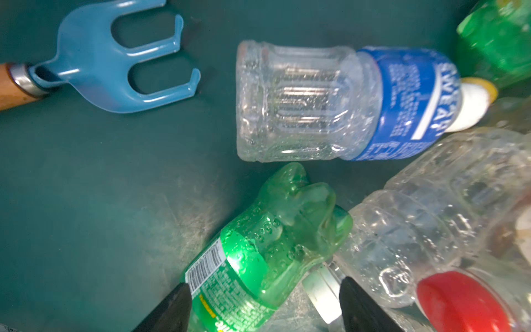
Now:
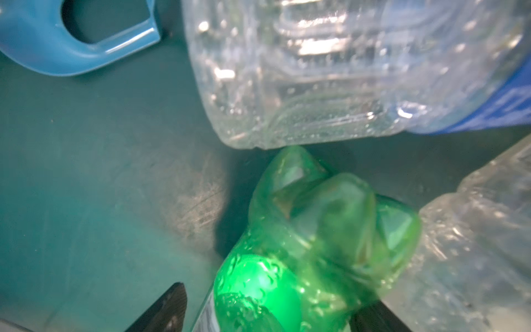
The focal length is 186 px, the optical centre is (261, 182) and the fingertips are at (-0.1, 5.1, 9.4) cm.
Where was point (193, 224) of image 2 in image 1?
[203, 223]
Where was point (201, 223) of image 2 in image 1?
[210, 222]
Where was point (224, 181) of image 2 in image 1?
[229, 190]
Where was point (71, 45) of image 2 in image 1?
[130, 94]
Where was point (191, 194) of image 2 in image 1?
[204, 199]
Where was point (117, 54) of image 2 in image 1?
[162, 102]
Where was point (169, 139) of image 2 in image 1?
[191, 160]
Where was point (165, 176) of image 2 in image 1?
[186, 185]
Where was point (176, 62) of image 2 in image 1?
[202, 110]
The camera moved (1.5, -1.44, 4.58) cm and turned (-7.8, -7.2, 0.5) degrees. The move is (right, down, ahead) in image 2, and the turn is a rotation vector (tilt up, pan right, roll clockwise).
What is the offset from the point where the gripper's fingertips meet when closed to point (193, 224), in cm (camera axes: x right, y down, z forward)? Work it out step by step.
Match in image 1: (203, 223)
Lens distortion: small
Corrected for the turn = (203, 223) rotated by (7.8, 7.2, -0.5) degrees = (229, 197)
Shift in x = 229 - 193 = 36 px
Pixels from centre = 229 - 261 = -32 px
Depth = (focal length * move right - pixels from centre * move ahead) / shift = (186 * 1.5 - (-32) * 4.58) / 36 = (279 - (-146.56)) / 36 = 425.56 / 36 = 11.8 cm
Right of the camera: about -4.3 cm
Down from the camera: about 2.5 cm
Offset = (right, down, depth) - fingertips = (-4.3, 2.5, 11.8) - (-0.1, 5.1, 9.4) = (-4.2, -2.6, 2.4) cm
Would closing now pinch that exact spot? no
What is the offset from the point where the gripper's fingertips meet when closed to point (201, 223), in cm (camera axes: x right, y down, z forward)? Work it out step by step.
Match in image 1: (210, 222)
Lens distortion: small
Corrected for the turn = (210, 222) rotated by (7.8, 7.2, -0.5) degrees = (235, 196)
Shift in x = 235 - 201 = 34 px
Pixels from centre = 235 - 261 = -26 px
Depth = (focal length * move right - pixels from centre * move ahead) / shift = (186 * 1.5 - (-26) * 4.58) / 34 = (279 - (-119.08)) / 34 = 398.08 / 34 = 11.7 cm
Right of the camera: about -3.8 cm
Down from the camera: about 2.4 cm
Offset = (right, down, depth) - fingertips = (-3.8, 2.4, 11.7) - (-0.1, 5.1, 9.4) = (-3.7, -2.7, 2.3) cm
Would closing now pinch that exact spot? no
